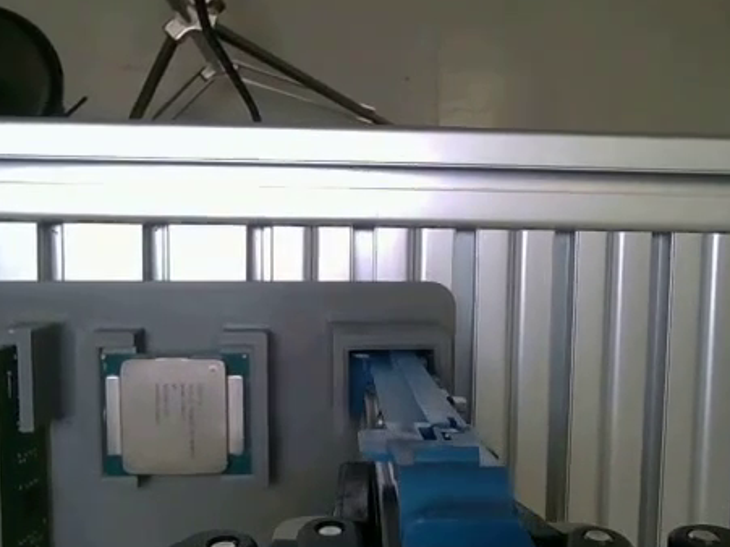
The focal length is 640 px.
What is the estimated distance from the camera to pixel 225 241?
247 millimetres

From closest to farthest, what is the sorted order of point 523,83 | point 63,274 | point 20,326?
point 20,326 < point 63,274 < point 523,83

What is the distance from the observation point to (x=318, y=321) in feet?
0.781

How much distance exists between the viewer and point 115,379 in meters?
0.226

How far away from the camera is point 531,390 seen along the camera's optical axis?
25.9cm

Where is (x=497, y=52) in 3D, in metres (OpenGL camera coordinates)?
(0.220, 0.367, -1.075)

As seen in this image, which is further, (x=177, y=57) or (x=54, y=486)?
(x=177, y=57)

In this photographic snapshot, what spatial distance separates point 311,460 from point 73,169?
14.1 centimetres

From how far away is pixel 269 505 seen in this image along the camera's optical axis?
23.7cm

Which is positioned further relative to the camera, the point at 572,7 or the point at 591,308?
the point at 572,7

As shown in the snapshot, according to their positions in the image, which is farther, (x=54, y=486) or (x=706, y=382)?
(x=706, y=382)

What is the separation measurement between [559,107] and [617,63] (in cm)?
12.9

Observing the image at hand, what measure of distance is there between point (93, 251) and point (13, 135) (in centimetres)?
5.2

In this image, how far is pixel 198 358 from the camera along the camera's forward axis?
0.746ft

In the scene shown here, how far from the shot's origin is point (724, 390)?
0.267 meters

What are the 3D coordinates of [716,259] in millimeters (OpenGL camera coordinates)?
(147, 6, -268)

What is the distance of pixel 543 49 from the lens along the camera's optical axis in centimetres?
108.3

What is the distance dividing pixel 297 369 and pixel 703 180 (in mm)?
186

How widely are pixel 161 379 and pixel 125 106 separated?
89.3 centimetres

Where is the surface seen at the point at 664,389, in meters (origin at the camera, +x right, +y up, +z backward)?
(0.125, -0.048, -0.265)

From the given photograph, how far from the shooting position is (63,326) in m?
0.231

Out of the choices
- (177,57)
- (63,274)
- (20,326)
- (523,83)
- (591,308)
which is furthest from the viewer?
(523,83)

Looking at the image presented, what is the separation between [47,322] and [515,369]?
0.588 ft
